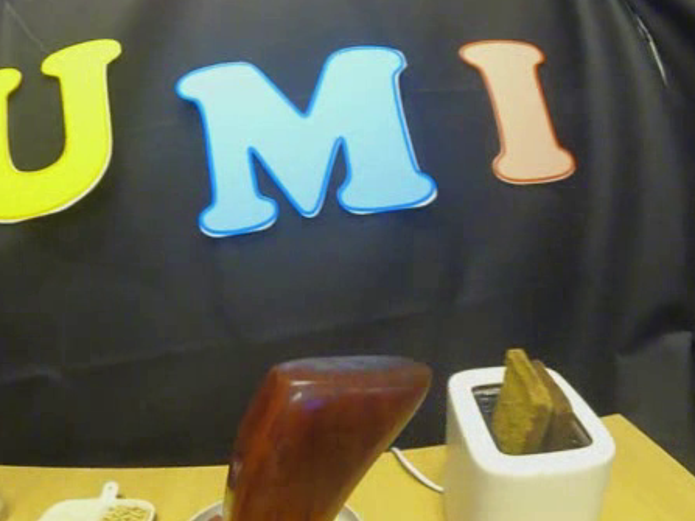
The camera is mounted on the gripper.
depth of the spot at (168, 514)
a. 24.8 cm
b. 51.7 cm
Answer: b
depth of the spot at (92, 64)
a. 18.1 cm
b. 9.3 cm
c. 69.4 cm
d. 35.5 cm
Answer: c
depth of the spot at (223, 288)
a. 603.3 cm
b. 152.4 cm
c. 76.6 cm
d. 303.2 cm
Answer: c
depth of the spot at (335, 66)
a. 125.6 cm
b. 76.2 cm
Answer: b
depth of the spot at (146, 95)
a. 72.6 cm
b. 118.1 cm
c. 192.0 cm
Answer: a
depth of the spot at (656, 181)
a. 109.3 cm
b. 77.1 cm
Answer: b
